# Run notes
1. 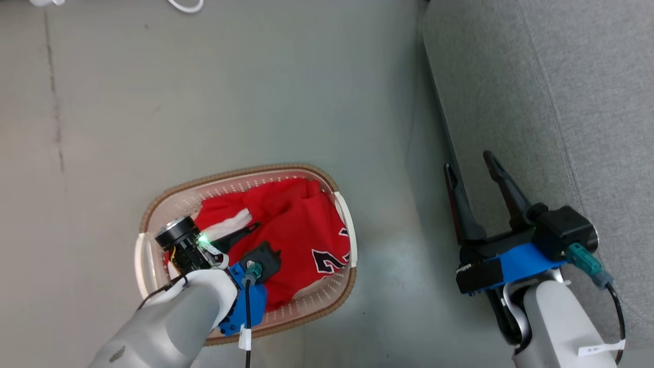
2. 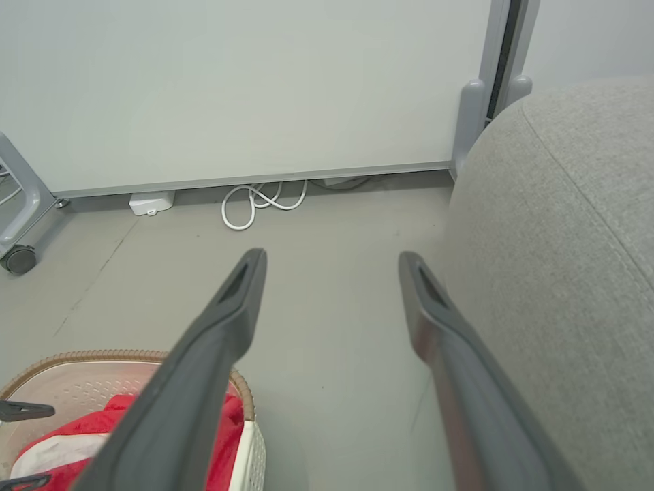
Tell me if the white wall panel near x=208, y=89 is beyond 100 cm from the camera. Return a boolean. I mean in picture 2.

False

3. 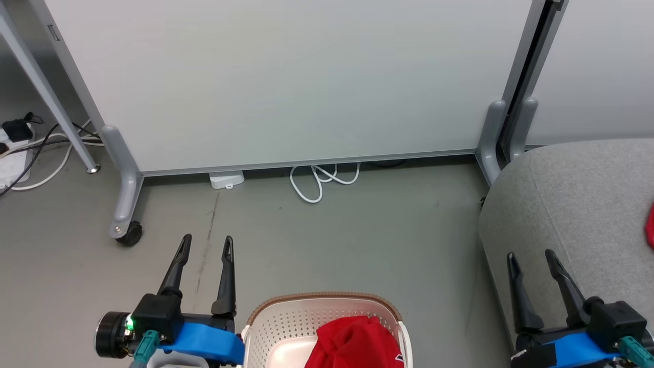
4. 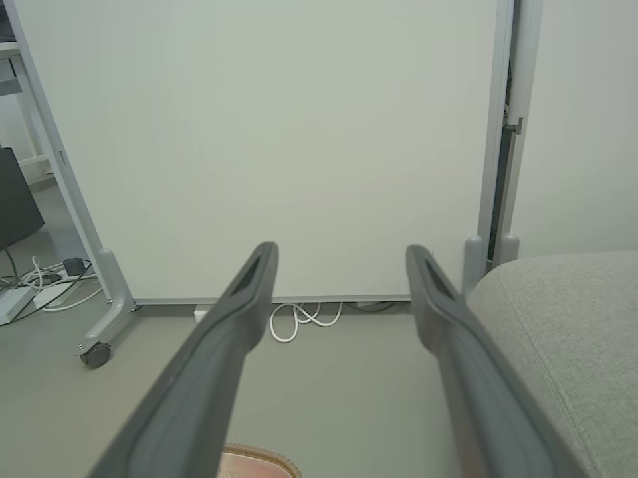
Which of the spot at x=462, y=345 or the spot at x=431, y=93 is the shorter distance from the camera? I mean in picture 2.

The spot at x=462, y=345

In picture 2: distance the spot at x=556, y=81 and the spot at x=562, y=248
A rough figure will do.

About 54 cm

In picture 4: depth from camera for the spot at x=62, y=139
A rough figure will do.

About 79 cm

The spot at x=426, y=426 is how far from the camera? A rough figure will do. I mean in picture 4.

About 59 cm

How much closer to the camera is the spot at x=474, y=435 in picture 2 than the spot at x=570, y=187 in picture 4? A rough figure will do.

60 cm

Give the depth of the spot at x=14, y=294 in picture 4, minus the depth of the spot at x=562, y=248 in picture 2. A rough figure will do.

102 cm

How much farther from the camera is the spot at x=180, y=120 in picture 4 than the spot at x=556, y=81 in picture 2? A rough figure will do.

16 cm

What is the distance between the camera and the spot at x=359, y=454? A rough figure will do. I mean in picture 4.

About 57 cm

